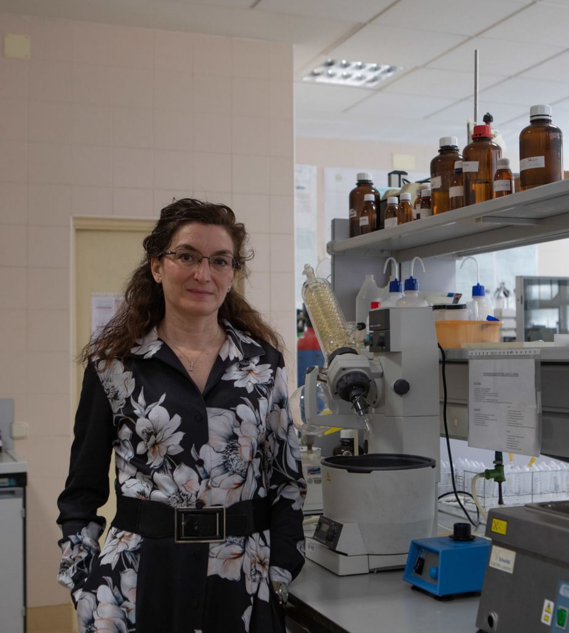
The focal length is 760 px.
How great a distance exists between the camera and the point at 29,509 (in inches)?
145

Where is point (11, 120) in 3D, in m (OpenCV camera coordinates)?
(-1.34, -0.96, 3.71)

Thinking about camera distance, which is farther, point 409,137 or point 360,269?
point 409,137

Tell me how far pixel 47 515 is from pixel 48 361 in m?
0.75

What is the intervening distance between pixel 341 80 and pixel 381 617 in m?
3.81

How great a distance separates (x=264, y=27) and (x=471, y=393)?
2708 millimetres

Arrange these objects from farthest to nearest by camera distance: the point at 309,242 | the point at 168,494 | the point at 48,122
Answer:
the point at 309,242 → the point at 48,122 → the point at 168,494

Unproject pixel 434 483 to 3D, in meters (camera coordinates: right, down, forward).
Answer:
(0.35, 0.39, 1.75)

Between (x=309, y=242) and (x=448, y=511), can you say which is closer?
(x=448, y=511)

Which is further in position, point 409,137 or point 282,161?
point 409,137

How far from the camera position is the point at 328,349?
87.5 inches

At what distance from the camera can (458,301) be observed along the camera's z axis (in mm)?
2182

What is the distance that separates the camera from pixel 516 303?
4949 millimetres

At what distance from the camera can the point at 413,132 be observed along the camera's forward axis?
18.7 feet

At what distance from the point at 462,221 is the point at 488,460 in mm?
1172

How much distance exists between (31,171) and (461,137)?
3.63 metres

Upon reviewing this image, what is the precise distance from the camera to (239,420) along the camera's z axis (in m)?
1.51

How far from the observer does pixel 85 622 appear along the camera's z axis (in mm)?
1450

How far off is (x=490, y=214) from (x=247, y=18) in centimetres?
241

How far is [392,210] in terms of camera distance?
234 cm

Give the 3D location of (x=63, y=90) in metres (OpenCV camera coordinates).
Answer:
(-1.11, -1.14, 3.79)

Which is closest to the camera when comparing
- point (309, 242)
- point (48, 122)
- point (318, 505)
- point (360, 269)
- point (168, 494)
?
point (168, 494)

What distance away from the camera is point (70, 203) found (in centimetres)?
379
